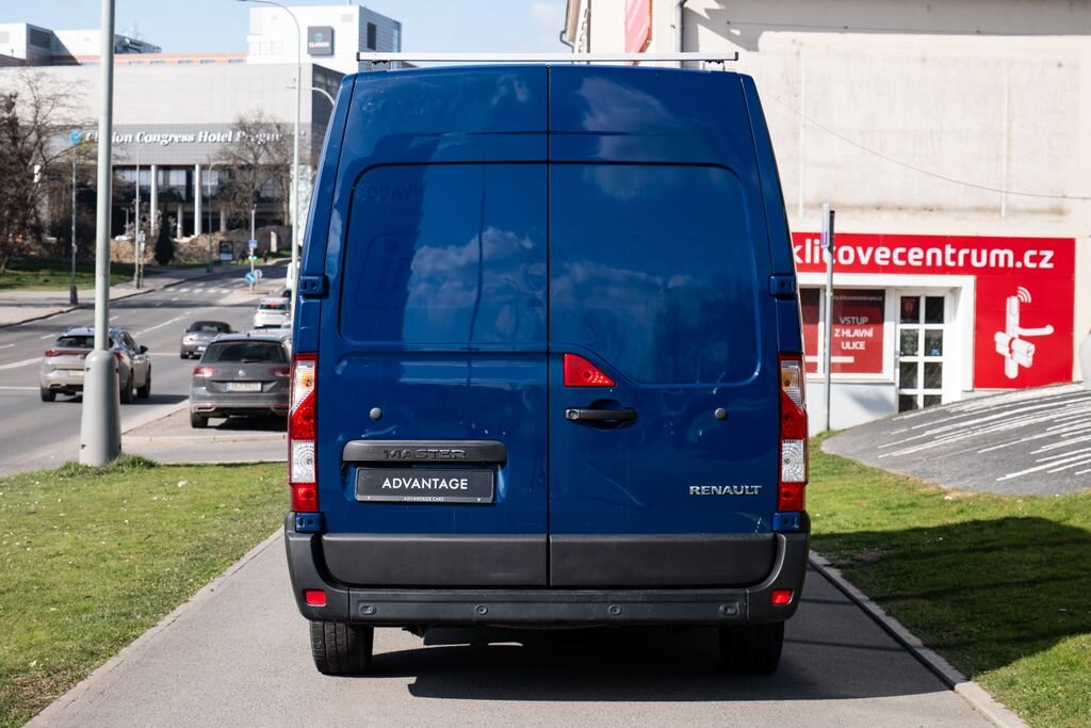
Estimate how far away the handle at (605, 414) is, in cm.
700.0
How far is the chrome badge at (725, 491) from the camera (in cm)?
703.0
